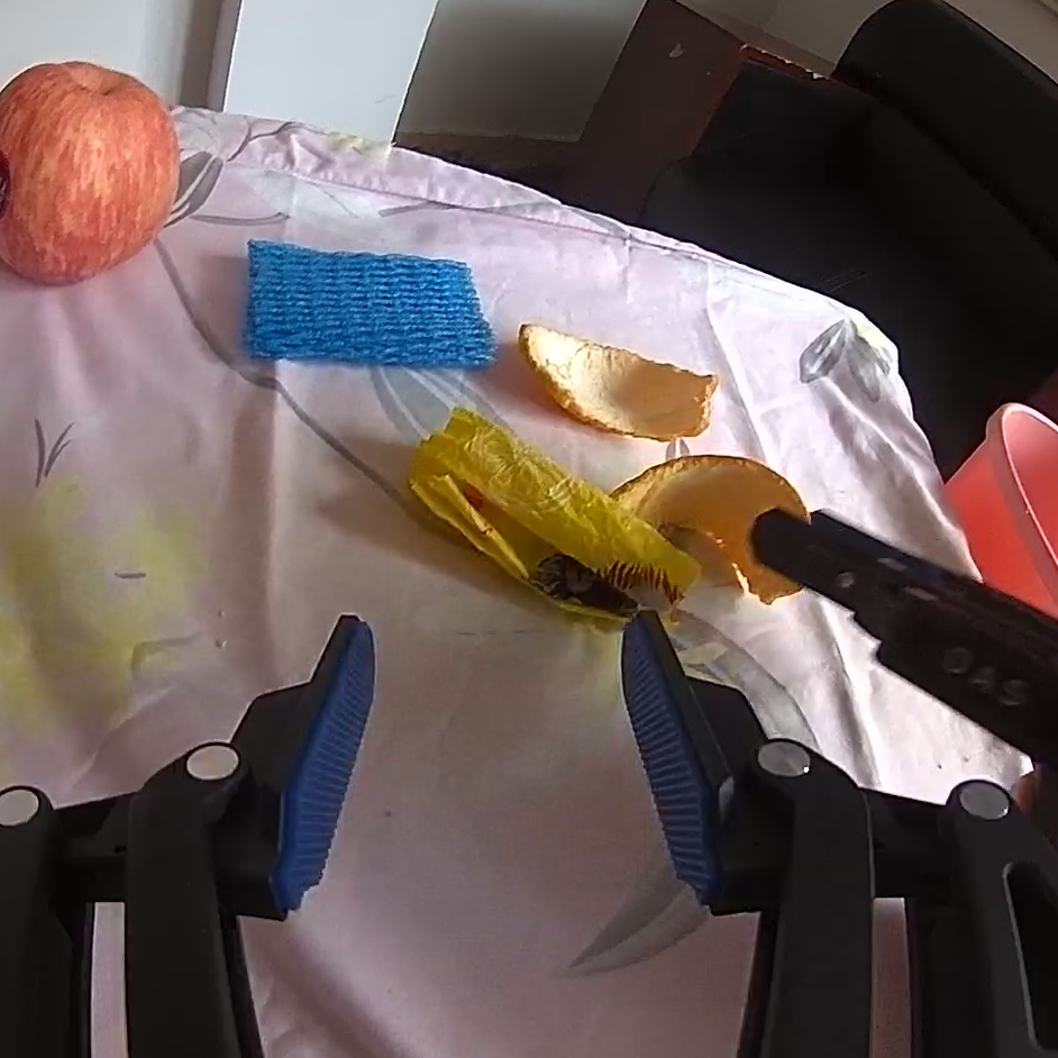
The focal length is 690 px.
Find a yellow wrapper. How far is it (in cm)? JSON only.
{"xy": [541, 525], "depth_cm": 20.1}
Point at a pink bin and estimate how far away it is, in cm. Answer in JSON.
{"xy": [1047, 565], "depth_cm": 26.3}
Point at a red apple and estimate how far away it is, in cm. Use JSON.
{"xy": [73, 164], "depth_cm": 17.4}
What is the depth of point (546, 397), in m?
0.261
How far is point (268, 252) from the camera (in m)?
0.241
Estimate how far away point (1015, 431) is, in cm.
37.5
